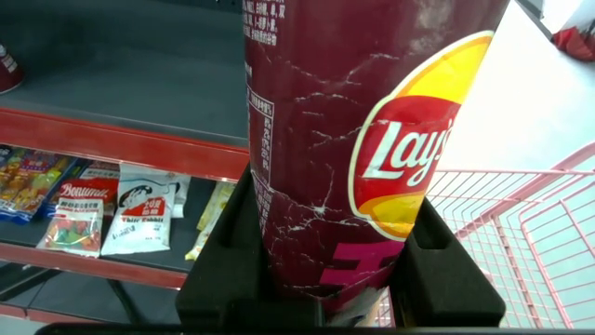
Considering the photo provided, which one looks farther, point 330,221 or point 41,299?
point 41,299

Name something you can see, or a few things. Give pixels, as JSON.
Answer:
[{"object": "pink wire cart", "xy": [538, 232]}]

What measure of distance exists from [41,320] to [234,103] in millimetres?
1068

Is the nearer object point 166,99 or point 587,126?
point 166,99

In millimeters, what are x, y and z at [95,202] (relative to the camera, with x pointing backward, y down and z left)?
(-660, 71, 431)

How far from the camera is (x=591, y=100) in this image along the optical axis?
7.358ft

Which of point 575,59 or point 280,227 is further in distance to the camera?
point 575,59

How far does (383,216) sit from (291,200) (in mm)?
21

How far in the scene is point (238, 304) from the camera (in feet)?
0.222

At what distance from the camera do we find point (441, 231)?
0.286 feet

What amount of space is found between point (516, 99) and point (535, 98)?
0.161 m

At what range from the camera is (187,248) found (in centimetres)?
66.0

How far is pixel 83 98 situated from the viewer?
12.86 inches

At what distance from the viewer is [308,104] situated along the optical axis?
56 mm

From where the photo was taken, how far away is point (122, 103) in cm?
32.6

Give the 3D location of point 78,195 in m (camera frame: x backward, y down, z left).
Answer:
(-0.672, 0.058, 0.475)

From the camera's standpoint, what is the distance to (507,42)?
2.695m

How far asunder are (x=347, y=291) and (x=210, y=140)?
0.253 meters
